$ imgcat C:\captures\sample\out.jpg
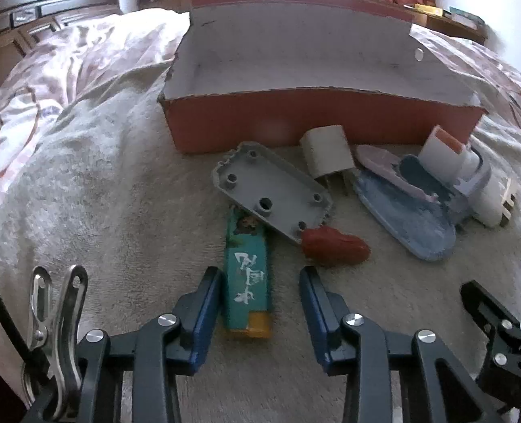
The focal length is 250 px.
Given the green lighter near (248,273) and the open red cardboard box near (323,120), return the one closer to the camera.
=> green lighter
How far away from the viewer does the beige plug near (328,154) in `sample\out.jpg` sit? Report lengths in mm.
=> 141
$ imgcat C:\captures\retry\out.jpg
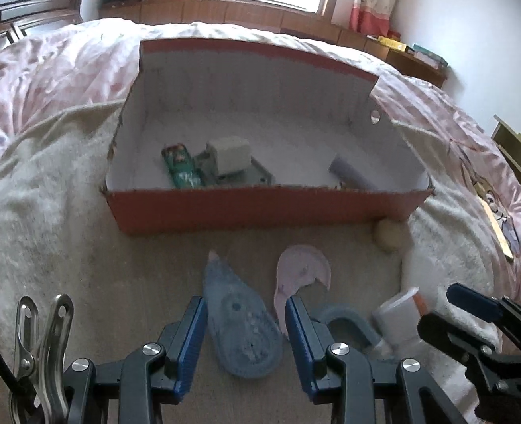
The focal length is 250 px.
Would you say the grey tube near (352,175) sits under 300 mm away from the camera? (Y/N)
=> Y
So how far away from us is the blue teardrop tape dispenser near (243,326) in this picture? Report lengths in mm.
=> 135
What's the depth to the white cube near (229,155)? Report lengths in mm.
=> 184
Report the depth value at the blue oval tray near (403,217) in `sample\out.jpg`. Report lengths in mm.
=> 131
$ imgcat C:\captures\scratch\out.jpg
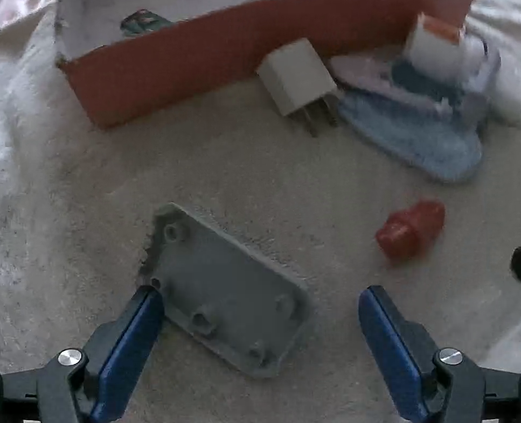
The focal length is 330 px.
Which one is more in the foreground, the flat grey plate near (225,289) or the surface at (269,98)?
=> flat grey plate near (225,289)
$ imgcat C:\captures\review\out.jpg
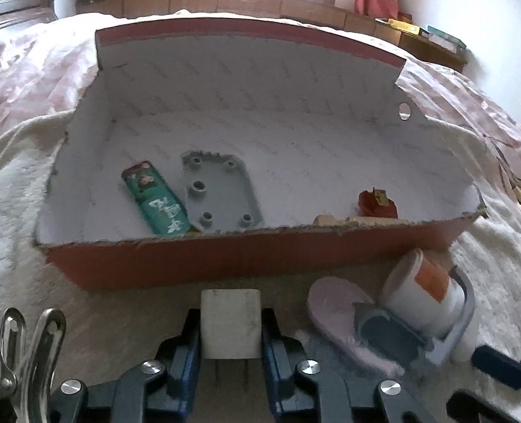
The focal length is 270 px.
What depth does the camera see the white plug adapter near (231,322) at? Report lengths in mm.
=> 98
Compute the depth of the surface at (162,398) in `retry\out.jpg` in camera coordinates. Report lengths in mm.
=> 57
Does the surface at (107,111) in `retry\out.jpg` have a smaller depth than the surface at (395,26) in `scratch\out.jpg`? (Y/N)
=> N
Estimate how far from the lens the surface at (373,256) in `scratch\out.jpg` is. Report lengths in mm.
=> 132
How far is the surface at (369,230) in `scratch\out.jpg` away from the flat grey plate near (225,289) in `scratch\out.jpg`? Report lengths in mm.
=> 66
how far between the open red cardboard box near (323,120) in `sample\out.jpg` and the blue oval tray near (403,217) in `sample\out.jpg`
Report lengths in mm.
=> 82
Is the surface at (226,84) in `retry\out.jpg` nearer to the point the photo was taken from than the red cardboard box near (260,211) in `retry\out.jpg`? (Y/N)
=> N
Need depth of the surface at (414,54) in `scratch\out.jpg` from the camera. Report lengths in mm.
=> 153
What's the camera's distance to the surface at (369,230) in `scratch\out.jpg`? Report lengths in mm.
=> 136
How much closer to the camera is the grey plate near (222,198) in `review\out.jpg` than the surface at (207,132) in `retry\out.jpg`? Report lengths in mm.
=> 82
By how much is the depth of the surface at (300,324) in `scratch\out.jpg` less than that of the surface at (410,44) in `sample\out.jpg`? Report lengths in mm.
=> 117
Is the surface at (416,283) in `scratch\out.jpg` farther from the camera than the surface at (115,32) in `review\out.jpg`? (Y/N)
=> N
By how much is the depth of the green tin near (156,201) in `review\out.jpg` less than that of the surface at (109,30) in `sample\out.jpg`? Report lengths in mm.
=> 340
